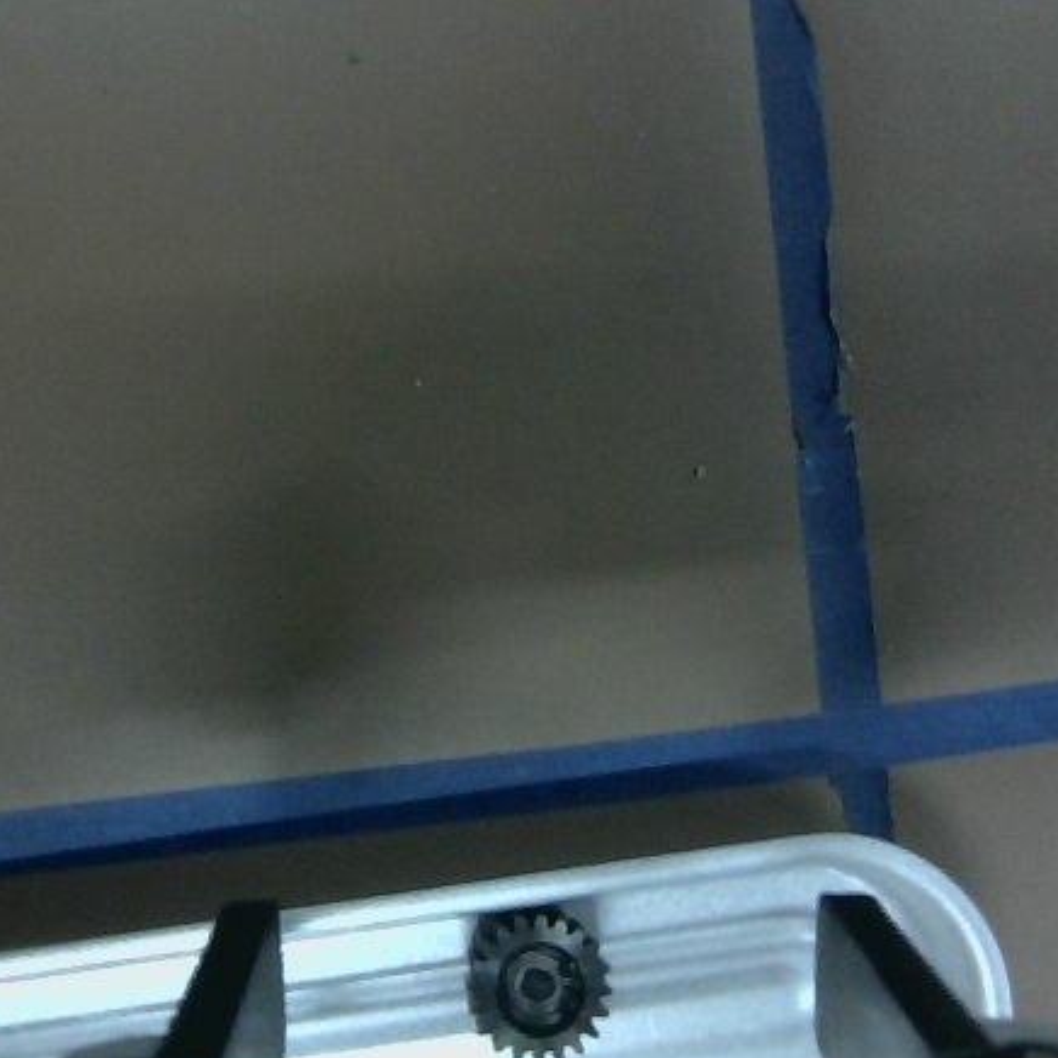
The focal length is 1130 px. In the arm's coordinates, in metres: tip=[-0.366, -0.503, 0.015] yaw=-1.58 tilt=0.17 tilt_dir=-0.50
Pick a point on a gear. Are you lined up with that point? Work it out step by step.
Gear: pixel (539, 971)
Going straight down, the gripper lands at: (539, 936)
Offset right in the picture ≈ 0.000 m
Offset up in the picture ≈ -0.006 m
Picture right, in the arm's axes = (cos(yaw), sin(yaw)) = (cos(-1.58), sin(-1.58)) = (-0.009, -1.000)
Picture up, in the arm's axes = (-sin(yaw), cos(yaw)) = (1.000, -0.009)
Move = offset right × picture right + offset up × picture up = 0.000 × (-0.009, -1.000) + (-0.006) × (1.000, -0.009) = (-0.006, 0.000) m
New position = tip + move = (-0.366, -0.503) + (-0.006, 0.000) = (-0.372, -0.503) m
Distance to move = √((-0.006)² + 0.000²) = 0.006 m
Lined up (within 0.02 m)? 0.006 < 0.02, so yes
